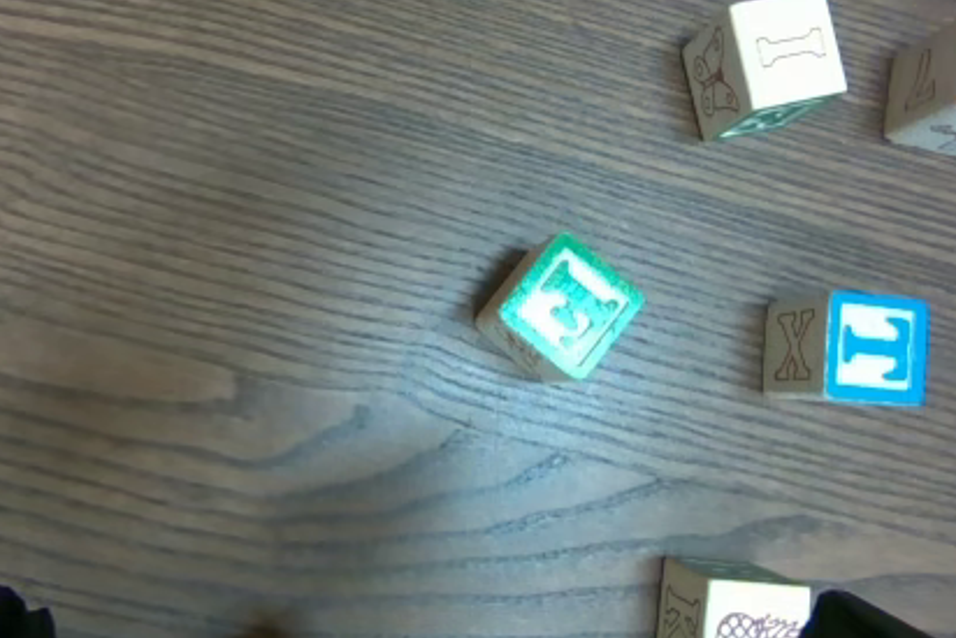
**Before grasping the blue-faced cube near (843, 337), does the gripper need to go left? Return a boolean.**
false

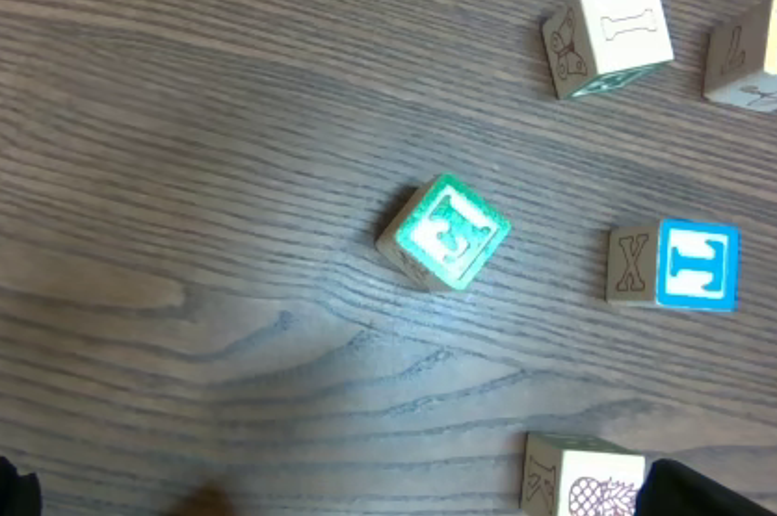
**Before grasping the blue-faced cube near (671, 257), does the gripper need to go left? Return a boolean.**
false

